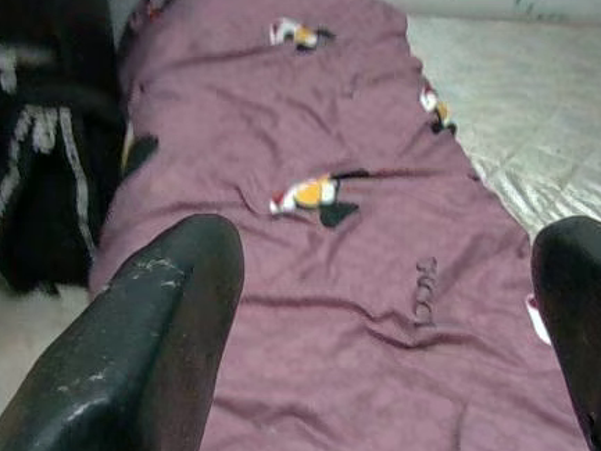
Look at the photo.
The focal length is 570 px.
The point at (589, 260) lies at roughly 7.9 cm from the camera.
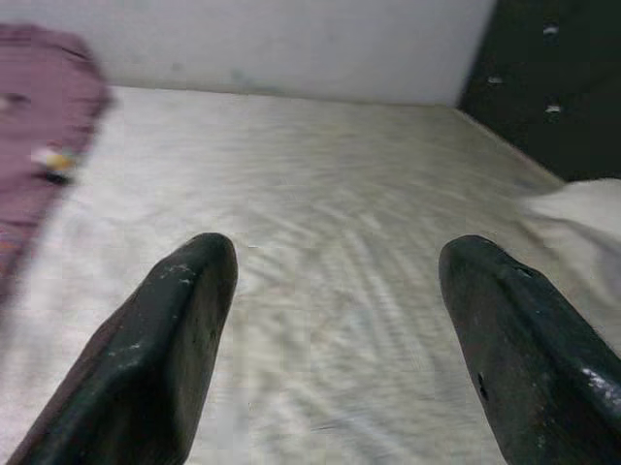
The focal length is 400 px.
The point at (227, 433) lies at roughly 42.7 cm from the camera.
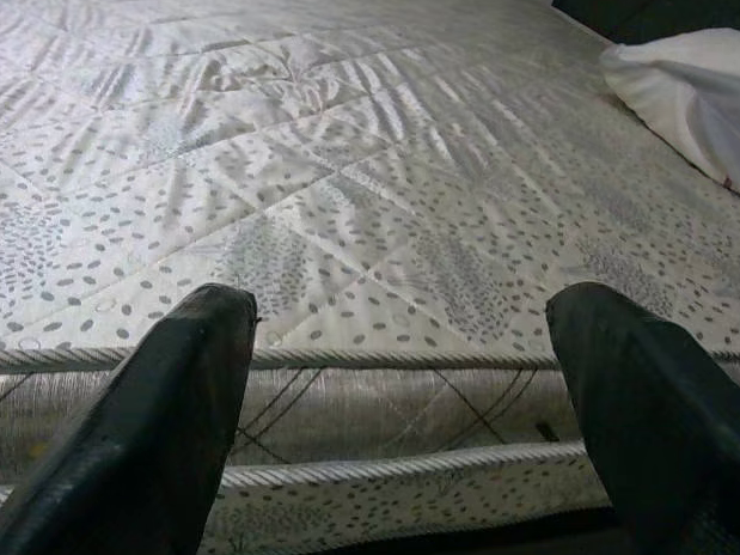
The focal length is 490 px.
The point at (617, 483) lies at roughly 8.0 cm from the camera.
